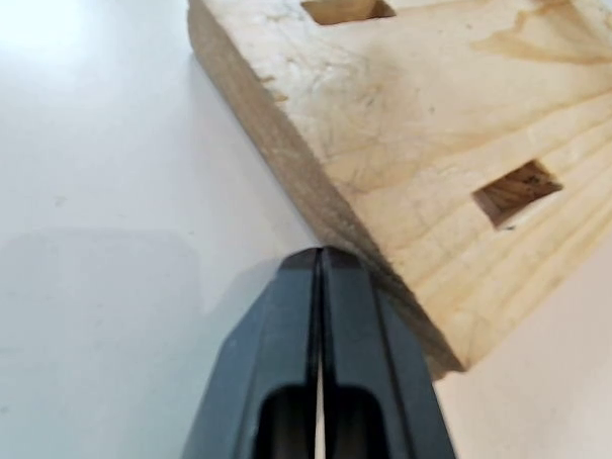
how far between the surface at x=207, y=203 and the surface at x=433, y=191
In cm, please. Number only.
7.0
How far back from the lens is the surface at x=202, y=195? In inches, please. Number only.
4.1
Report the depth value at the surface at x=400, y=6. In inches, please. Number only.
4.8
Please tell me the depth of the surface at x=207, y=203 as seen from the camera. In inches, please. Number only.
4.0
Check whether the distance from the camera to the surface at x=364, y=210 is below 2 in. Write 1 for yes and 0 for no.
0
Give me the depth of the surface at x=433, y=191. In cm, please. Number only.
8.9
